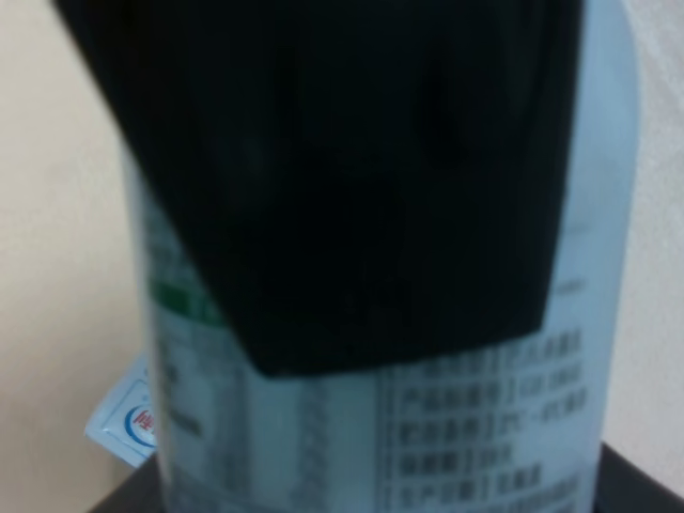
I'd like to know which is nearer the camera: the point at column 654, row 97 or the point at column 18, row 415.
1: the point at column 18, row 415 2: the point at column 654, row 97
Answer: 1
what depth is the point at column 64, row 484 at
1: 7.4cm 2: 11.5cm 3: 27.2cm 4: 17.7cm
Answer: 3
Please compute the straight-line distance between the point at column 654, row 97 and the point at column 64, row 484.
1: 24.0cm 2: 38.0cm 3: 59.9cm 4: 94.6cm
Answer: 2
